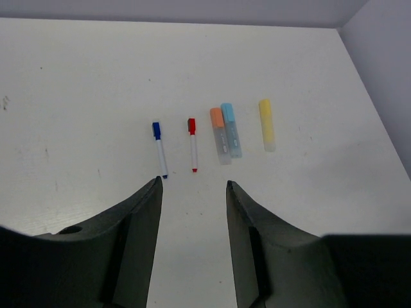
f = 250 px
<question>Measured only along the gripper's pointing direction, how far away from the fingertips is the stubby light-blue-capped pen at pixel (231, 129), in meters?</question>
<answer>0.284 meters.</answer>
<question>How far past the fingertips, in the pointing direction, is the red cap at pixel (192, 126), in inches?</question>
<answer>10.7 inches.</answer>
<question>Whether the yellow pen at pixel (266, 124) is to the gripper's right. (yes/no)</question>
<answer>Yes.</answer>
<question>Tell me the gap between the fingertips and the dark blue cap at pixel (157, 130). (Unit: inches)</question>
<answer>12.9 inches.</answer>
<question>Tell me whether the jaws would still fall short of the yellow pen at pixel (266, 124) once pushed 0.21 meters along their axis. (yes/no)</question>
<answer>Yes.</answer>
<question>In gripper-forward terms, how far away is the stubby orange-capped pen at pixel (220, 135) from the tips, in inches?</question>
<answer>10.5 inches.</answer>
